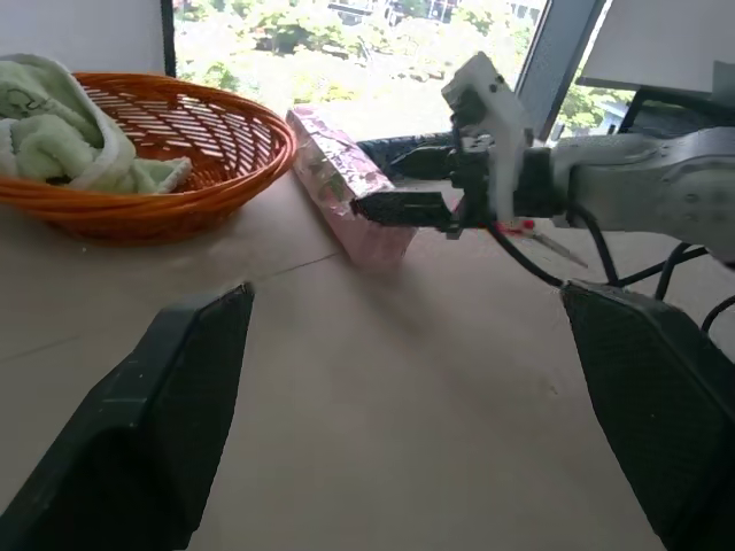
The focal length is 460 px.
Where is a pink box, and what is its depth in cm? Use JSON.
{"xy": [345, 195], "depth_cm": 42.0}
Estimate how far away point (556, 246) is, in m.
0.514
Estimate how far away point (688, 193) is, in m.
0.255
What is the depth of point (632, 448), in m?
0.076
